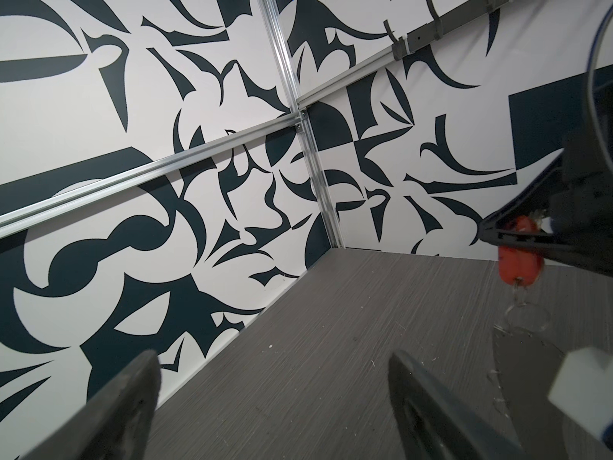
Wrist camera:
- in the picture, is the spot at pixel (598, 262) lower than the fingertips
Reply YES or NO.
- NO.
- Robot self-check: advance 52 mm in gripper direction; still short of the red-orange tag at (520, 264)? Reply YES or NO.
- YES
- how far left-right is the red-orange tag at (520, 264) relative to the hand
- Looks like 0.160 m to the right.
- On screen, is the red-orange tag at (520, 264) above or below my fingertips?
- The red-orange tag at (520, 264) appears above the fingertips in the photo.
